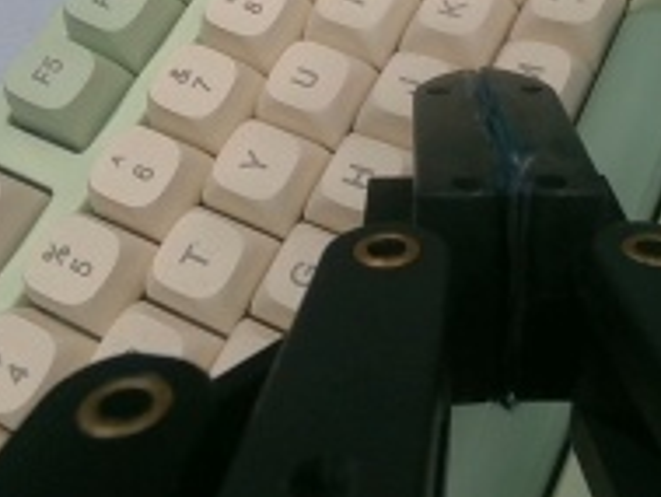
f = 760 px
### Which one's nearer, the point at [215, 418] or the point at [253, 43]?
point at [215, 418]

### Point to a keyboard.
[222, 82]

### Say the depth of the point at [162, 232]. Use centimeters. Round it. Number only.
14

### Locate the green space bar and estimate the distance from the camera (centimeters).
[641, 82], 12 centimeters

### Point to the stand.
Stand not visible.

